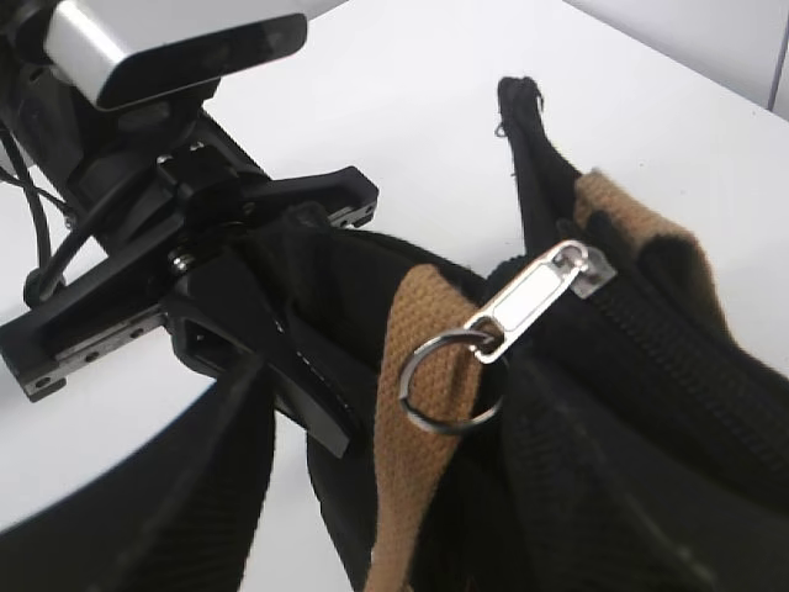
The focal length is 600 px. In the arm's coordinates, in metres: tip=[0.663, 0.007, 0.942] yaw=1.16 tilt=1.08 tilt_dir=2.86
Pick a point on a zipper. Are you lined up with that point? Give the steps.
Zipper: at (690, 358)
Spot straight below the gripper: (411, 436)
Gap right in the image ≈ 0.055 m
Gap up in the image ≈ -0.003 m
Image right, in the arm's axes = (cos(yaw), sin(yaw)) = (cos(1.16), sin(1.16)) = (0.399, 0.917)
Image up, in the arm's axes = (-sin(yaw), cos(yaw)) = (-0.917, 0.399)
Move = gap right * image right + gap up * image up = 0.055 * (0.399, 0.917) + (-0.003) * (-0.917, 0.399) = (0.025, 0.049) m
Target = tip + move = (0.663, 0.007) + (0.025, 0.049) = (0.688, 0.056) m
Distance to move = sqrt(0.025^2 + 0.049^2) = 0.055 m
Lined up (within 0.02 m)? 0.055 >= 0.02, so no
